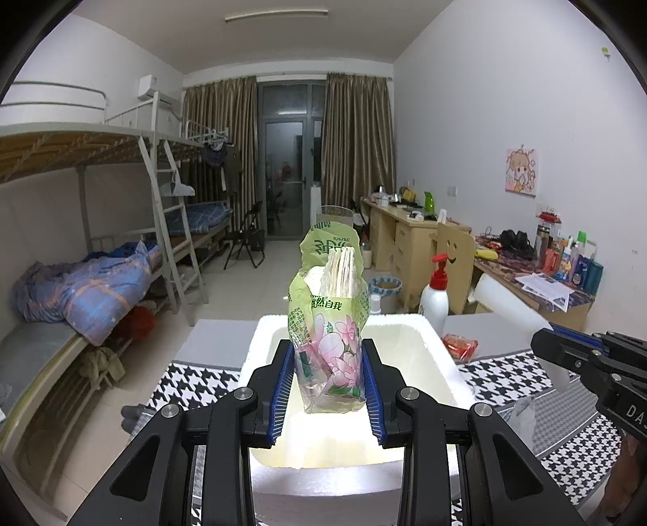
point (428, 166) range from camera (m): 2.35
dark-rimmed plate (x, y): Not in view
